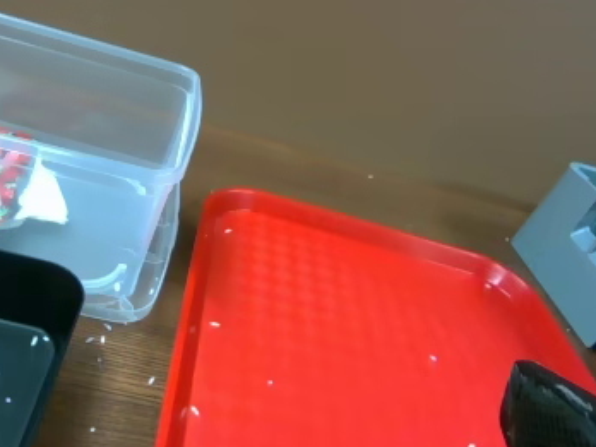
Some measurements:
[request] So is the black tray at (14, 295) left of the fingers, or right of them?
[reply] left
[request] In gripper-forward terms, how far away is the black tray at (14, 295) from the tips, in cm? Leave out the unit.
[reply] 17.5
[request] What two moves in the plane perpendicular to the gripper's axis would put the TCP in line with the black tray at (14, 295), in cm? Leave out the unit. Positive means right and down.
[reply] [-12.1, 11.0]
